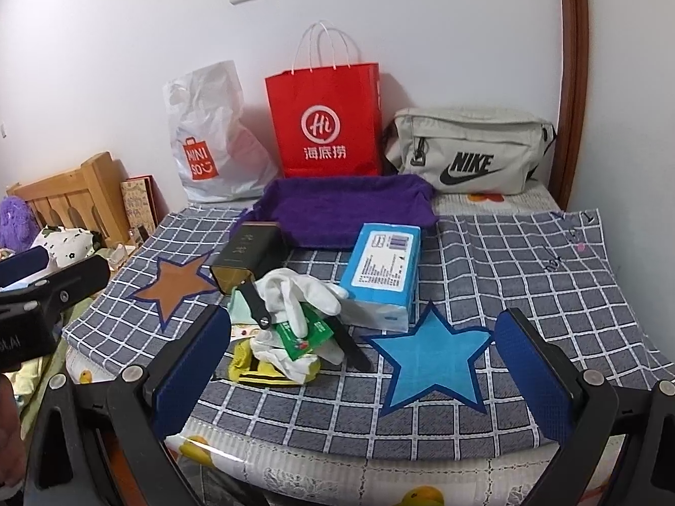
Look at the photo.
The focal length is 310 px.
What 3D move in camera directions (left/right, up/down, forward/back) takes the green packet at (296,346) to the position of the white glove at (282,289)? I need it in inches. left by 0.8; up by 2.3; forward by 1.0
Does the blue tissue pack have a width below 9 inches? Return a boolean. True
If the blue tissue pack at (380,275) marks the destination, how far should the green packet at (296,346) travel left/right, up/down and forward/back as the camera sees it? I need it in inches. right by 3.7; up by 2.7; forward by 2.8
